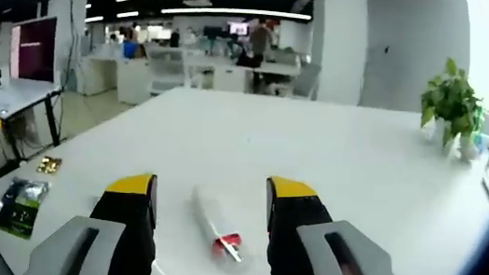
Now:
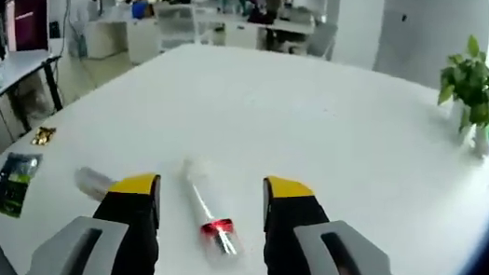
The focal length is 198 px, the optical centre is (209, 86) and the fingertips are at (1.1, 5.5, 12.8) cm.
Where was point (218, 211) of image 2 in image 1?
[226, 228]
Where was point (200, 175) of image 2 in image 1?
[207, 200]
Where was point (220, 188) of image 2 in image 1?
[226, 210]
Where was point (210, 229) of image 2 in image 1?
[220, 243]
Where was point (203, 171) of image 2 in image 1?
[210, 196]
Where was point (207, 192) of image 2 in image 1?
[214, 213]
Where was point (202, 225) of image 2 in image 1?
[212, 241]
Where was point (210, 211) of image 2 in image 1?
[217, 228]
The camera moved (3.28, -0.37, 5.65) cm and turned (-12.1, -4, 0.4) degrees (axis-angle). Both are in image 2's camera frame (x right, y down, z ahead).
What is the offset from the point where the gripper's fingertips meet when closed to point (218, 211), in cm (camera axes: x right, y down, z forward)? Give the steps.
In image 1: (226, 228)
Lens distortion: too large to triangulate
Depth ≈ 19.4 cm
Right of the camera ≈ 1.0 cm
Down from the camera ≈ 14.2 cm
From the fingertips = (right, down, depth) - fingertips = (1.0, 14.2, 19.4) - (1.1, 5.5, 12.8) = (-0.1, 8.7, 6.6) cm
Would closing now pinch that exact spot? no
